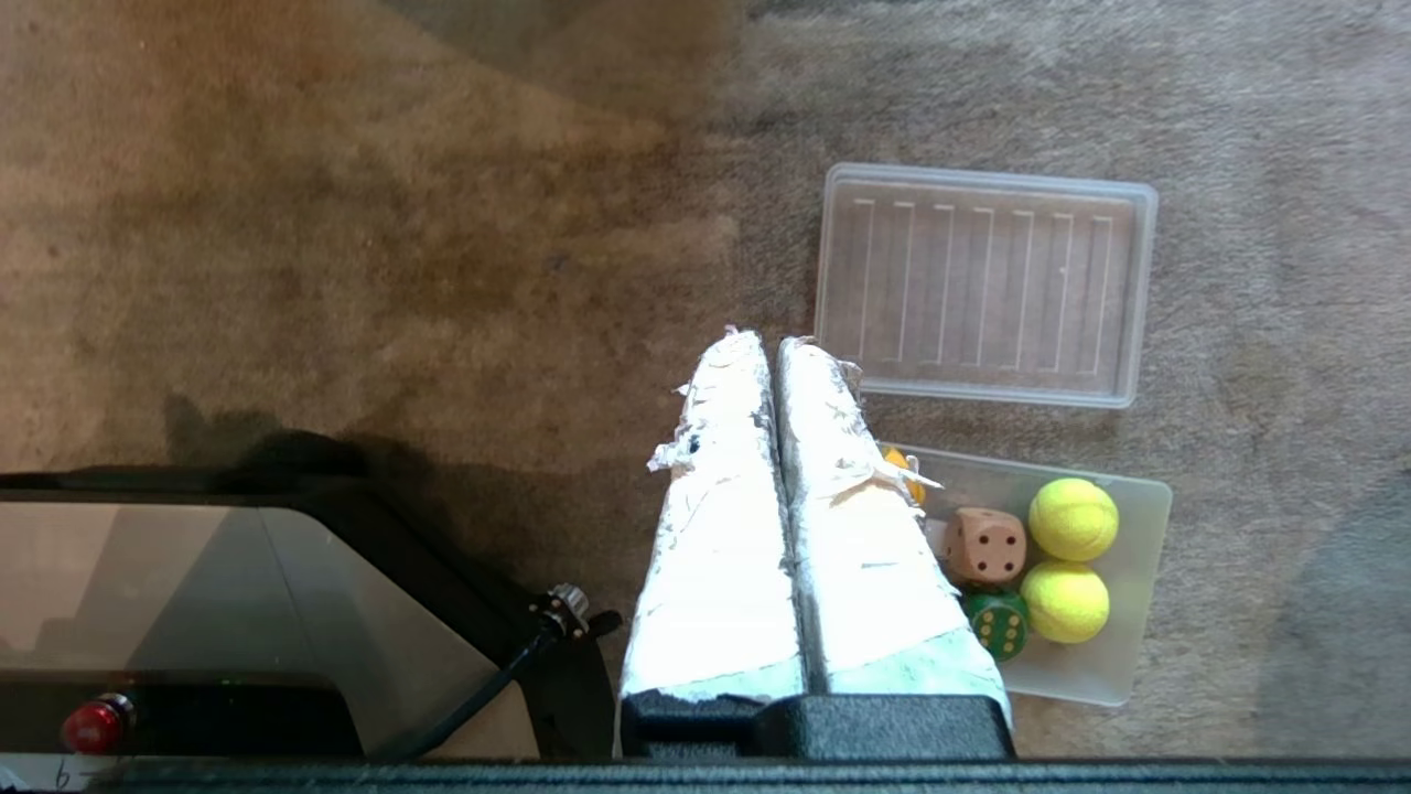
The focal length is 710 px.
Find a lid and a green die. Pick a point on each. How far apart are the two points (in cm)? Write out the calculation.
Lid: pixel (982, 266), depth ≈ 59.3 cm
Green die: pixel (997, 610), depth ≈ 56.6 cm
Offset in the image plane ≈ 28.1 cm
Depth offset = 59.3 - 56.6 = 2.7 cm
Total distance = √(offset in the image plane² + depth offset²) = √(28.1² + 2.7²) = 28.2 cm
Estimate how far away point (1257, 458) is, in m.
0.607
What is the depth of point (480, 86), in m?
0.591
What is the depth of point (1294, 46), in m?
0.578
